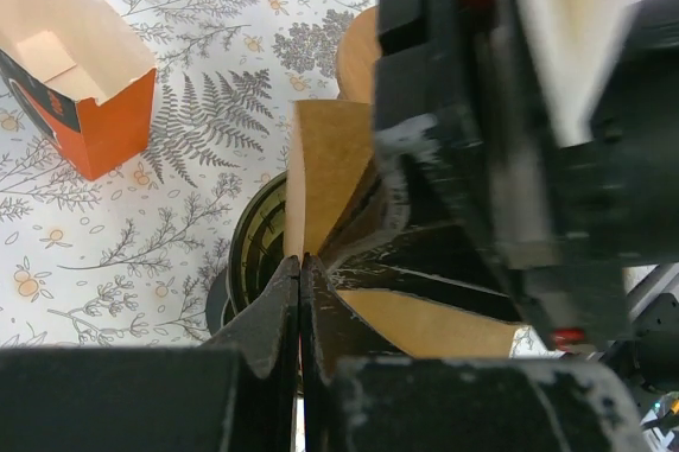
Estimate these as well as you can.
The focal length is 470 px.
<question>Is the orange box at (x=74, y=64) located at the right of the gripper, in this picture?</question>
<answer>No.</answer>
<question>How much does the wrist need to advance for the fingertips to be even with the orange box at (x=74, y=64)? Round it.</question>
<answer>Roughly 27 centimeters.</answer>
